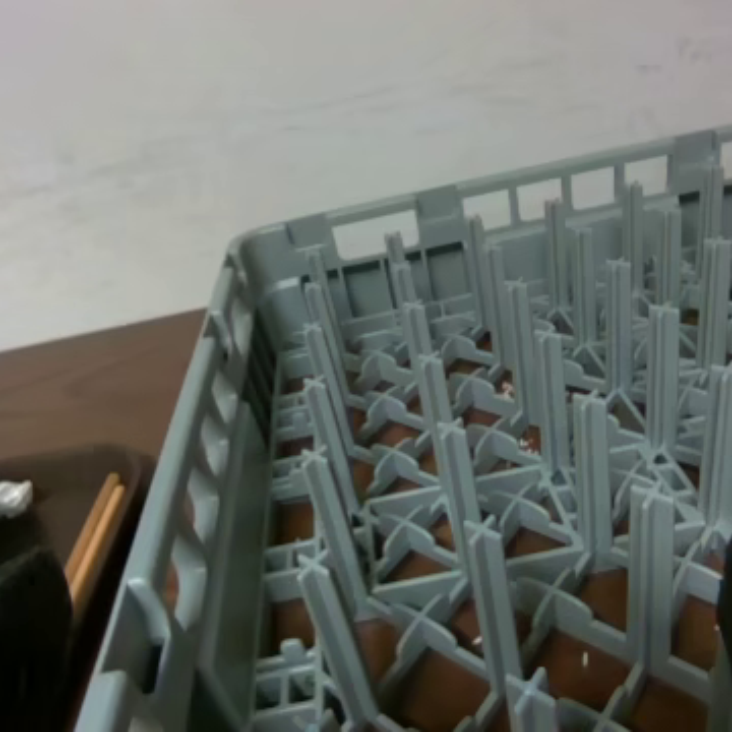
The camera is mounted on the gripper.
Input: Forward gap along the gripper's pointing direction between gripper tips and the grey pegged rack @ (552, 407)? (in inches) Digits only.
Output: 7.8
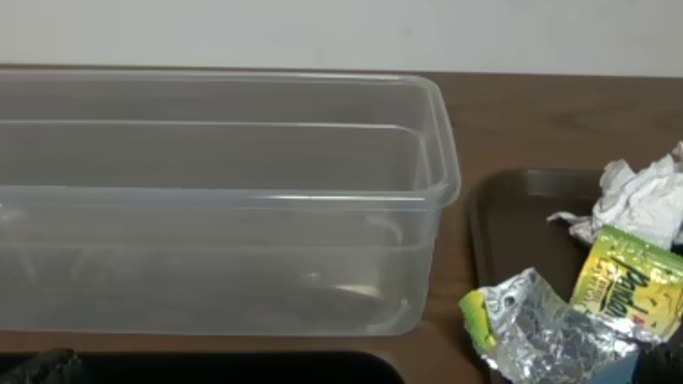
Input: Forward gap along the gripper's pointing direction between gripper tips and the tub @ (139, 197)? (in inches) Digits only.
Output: 6.2
